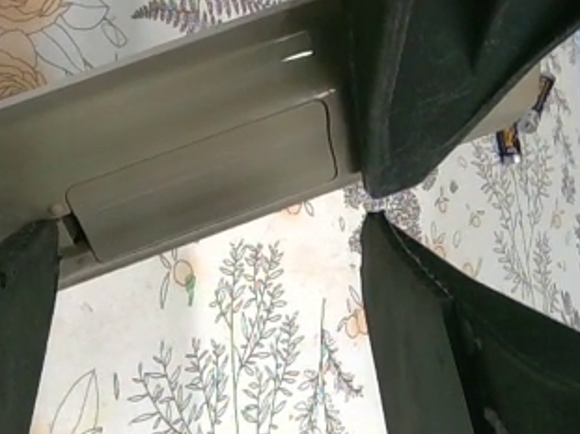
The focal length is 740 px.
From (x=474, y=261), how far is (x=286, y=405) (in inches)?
5.42

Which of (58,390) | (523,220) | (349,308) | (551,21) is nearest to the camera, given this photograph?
(551,21)

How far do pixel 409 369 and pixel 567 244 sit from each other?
0.348 metres

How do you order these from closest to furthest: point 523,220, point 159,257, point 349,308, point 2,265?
point 2,265
point 159,257
point 349,308
point 523,220

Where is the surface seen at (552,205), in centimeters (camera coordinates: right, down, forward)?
(14.6, -0.7, 42.8)

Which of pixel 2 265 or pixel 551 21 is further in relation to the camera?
pixel 551 21

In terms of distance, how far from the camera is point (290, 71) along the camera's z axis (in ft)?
0.468

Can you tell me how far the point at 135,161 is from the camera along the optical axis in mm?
141

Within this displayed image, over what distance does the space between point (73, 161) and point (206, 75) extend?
1.21 inches

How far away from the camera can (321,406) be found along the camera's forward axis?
0.288 meters

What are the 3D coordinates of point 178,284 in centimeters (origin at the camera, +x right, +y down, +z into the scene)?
(-3.7, 2.2, 24.4)

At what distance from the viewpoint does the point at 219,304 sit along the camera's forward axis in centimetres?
25.5

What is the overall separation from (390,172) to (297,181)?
0.020m

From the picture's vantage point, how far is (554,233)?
42.7cm

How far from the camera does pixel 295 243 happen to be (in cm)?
28.4

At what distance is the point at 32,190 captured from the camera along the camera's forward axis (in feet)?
0.459

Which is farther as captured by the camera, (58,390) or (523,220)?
(523,220)

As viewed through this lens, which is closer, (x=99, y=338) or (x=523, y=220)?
(x=99, y=338)

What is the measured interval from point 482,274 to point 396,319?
0.850 feet

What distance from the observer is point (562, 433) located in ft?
0.225

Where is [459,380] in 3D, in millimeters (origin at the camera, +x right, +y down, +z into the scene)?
(21, 20, 95)

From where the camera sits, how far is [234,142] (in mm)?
146

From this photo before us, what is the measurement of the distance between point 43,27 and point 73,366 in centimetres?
10.2
